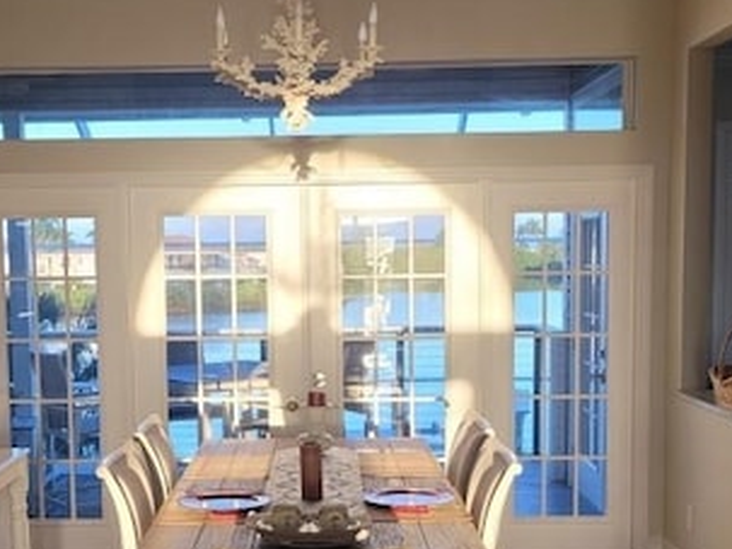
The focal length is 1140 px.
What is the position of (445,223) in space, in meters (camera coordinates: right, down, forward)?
(0.41, -0.26, 5.94)

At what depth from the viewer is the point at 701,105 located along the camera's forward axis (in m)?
5.66

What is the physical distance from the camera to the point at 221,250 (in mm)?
5952

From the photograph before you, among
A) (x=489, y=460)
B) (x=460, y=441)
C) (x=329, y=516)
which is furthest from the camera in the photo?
(x=460, y=441)

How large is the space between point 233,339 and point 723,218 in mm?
2937

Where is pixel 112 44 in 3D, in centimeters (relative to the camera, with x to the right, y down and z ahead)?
(-129, -115, 586)

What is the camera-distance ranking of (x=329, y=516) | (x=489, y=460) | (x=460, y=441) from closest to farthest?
(x=329, y=516) < (x=489, y=460) < (x=460, y=441)

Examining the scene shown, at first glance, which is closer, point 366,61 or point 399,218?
point 366,61

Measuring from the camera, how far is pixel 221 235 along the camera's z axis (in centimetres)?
595

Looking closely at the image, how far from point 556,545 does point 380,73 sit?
8.62ft

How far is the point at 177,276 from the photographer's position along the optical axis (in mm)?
5958

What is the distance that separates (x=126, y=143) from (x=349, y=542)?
3.33 metres

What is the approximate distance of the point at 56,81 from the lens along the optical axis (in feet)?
19.5

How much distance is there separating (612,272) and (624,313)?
0.22m

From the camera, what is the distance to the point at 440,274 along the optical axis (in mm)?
5973

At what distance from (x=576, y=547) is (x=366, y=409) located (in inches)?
52.7

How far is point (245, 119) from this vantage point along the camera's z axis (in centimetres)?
593

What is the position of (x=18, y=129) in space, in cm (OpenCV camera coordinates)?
(-180, -74, 594)

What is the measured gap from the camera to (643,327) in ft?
19.5

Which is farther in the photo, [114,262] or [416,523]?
[114,262]

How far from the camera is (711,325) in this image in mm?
5765

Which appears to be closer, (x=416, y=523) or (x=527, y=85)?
(x=416, y=523)

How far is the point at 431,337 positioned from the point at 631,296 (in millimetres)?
1054
